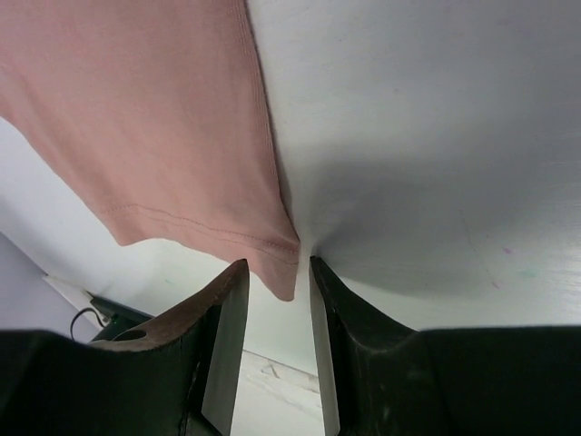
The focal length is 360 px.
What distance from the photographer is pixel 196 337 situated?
76mm

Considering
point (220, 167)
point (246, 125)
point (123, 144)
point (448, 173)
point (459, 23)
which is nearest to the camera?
point (459, 23)

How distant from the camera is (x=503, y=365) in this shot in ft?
0.10

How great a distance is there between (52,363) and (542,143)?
8.9 centimetres

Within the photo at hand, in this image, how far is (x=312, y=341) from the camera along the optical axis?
0.20 meters

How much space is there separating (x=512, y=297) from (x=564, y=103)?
0.06m

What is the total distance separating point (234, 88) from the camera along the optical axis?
0.11m

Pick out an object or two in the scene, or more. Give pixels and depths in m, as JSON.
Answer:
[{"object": "shirt", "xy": [154, 118], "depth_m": 0.140}]

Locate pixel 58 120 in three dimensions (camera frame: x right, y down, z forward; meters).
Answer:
(-0.121, -0.052, 0.184)

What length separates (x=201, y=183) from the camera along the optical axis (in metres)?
0.15

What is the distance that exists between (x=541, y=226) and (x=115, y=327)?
0.46m

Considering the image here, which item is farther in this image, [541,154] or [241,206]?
[241,206]

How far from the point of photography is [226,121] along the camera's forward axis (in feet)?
0.39

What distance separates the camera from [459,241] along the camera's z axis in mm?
100

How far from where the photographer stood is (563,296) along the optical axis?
0.10 meters

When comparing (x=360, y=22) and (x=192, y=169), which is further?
(x=192, y=169)

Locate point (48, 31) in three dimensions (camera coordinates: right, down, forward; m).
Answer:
(-0.095, -0.074, 0.138)
